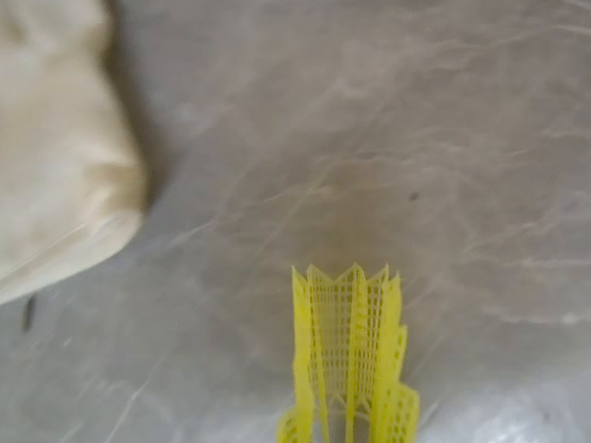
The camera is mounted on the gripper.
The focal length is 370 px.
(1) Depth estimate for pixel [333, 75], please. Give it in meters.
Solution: About 0.113 meters.
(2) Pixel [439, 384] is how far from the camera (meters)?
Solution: About 0.108 meters.
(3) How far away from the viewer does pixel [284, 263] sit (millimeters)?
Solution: About 116 millimeters.
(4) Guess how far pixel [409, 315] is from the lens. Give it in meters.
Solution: About 0.110 meters.
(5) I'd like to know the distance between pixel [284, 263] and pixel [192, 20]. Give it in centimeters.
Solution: About 7.6 centimeters.
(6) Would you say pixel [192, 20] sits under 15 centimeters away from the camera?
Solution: Yes.
